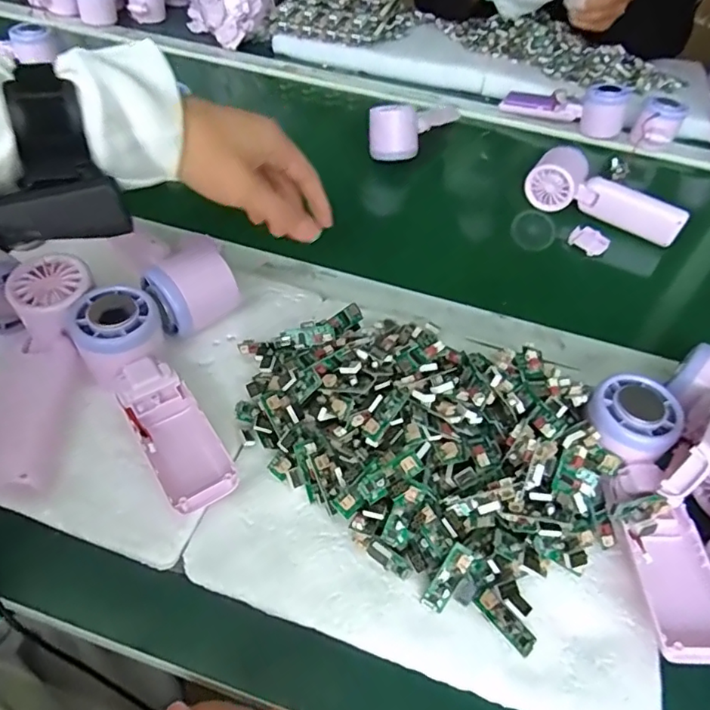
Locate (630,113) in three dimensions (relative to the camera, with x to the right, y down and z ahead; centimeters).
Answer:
(36.2, -31.7, 71.3)

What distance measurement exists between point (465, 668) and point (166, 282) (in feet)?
1.033

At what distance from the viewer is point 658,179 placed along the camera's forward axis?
2.576ft

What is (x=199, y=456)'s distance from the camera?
33.5cm

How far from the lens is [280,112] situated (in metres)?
0.948

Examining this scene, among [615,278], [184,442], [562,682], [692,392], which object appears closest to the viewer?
[562,682]

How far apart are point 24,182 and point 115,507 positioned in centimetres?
19.5

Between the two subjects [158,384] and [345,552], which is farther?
[158,384]

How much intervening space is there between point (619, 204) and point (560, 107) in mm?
227

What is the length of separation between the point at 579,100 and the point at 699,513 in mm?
574

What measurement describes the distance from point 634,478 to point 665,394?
60 mm

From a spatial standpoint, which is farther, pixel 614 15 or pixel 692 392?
pixel 614 15

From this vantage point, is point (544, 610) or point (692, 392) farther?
point (692, 392)

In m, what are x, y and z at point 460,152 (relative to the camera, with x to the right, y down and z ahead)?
(0.170, -0.326, 0.876)

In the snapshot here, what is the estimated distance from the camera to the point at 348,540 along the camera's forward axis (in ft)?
1.078

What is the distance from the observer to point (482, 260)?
863mm

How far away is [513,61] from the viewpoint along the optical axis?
2.643ft

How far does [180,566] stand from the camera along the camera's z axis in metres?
0.321

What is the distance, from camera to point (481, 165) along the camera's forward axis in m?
0.910

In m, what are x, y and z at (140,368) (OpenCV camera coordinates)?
(-0.144, 0.009, 0.364)

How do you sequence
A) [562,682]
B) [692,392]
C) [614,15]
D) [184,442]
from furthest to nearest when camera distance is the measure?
[614,15] → [692,392] → [184,442] → [562,682]

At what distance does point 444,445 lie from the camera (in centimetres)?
33.6

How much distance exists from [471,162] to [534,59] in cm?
16.7
